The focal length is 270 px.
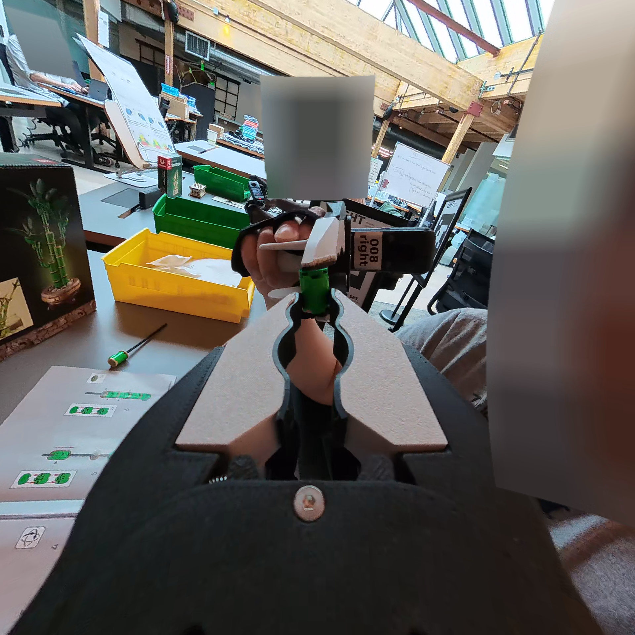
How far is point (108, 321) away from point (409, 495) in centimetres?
63.8

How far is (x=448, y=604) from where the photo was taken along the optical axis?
3.9cm

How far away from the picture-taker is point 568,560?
8.97 inches

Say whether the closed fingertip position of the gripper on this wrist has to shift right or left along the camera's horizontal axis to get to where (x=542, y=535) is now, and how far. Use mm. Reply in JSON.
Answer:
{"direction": "right", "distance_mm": 42}

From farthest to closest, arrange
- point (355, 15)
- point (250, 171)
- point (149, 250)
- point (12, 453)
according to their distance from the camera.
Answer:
point (355, 15) → point (250, 171) → point (149, 250) → point (12, 453)

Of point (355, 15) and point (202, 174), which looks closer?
point (202, 174)

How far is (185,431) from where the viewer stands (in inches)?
2.64

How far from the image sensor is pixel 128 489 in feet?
0.184

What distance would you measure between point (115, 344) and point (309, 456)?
0.398m

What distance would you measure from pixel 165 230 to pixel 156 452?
877mm

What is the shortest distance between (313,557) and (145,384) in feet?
1.601

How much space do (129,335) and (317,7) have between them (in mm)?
6507

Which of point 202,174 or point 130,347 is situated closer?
point 130,347

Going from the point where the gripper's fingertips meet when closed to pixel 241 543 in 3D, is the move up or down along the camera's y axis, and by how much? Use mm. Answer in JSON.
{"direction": "down", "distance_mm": 53}

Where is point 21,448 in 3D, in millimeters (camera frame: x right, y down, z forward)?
(-351, 155, 315)

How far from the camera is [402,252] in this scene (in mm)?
263

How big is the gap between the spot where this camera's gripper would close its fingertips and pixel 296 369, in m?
0.313

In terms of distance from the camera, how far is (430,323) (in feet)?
1.482

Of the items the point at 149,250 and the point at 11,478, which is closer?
the point at 11,478

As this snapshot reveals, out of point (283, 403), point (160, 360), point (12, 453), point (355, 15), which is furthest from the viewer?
point (355, 15)

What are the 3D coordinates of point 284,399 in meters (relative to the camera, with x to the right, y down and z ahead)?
(-0.009, 0.023, 0.075)

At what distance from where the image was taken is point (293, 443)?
0.431 metres

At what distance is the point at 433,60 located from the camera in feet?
16.344

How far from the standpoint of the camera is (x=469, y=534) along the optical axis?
46 mm

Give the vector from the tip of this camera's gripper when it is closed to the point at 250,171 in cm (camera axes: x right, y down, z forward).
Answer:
(-47.0, -101.6, 172.8)

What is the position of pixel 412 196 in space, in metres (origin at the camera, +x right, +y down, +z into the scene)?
(1.394, -1.761, 3.891)

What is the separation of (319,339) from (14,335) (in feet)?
1.522
